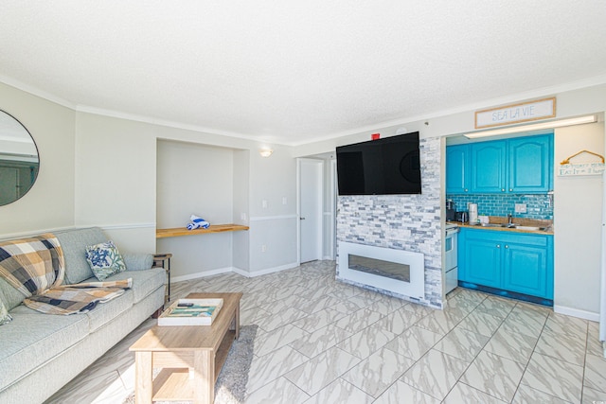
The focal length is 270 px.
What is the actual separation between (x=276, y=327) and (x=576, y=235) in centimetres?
338

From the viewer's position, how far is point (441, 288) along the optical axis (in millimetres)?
3158

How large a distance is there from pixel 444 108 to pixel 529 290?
246 centimetres

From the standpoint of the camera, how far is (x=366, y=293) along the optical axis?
3688 millimetres

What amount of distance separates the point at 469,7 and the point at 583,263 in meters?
3.13

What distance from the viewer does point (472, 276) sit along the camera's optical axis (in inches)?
149

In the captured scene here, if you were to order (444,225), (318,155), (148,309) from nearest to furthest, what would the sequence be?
(148,309) < (444,225) < (318,155)

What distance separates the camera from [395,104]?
2.89m

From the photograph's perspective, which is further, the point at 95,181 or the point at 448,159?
the point at 448,159

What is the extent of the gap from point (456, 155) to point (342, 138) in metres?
1.78

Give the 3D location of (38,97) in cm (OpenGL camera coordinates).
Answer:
(-253, 99, -260)

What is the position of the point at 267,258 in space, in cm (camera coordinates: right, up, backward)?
(-61, -98, -469)

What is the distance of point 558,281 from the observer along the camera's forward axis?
120 inches

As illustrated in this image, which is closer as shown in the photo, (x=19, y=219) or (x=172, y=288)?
(x=19, y=219)

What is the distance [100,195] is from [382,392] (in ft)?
11.3

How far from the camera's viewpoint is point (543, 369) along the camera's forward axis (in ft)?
6.70

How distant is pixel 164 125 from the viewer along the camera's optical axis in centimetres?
358

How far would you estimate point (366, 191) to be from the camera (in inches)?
147

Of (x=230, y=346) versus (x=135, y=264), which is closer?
(x=230, y=346)

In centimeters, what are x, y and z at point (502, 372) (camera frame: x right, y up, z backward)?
(148, -126, -201)

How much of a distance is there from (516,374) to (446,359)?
454 mm

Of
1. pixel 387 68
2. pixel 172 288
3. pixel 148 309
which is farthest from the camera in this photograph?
pixel 172 288

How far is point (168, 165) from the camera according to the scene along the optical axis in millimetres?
4117
